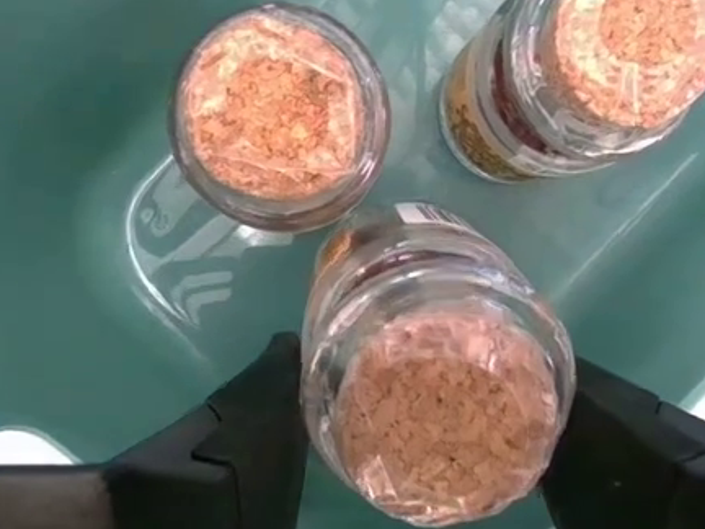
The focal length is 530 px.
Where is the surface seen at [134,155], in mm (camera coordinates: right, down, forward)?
(-53, -27, 131)

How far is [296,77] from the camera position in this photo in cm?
8.0

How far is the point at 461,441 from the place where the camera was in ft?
0.220

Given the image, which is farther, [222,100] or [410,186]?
[410,186]

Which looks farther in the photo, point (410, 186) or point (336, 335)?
point (410, 186)

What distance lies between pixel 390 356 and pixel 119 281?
9.2 centimetres

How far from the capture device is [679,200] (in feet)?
0.475

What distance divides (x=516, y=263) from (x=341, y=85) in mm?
83

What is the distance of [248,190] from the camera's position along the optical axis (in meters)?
0.082

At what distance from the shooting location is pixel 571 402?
3.01 inches

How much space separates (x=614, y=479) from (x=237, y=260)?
0.100 m

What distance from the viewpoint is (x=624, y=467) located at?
6.5 cm

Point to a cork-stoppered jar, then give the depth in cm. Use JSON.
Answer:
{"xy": [439, 399], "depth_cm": 6.6}

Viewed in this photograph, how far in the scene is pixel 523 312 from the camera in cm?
7.5

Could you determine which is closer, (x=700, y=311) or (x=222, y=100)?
(x=222, y=100)

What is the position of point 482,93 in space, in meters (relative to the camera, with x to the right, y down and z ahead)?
(0.027, -0.035, 0.108)

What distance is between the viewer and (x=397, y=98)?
138 millimetres

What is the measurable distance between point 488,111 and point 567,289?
64mm
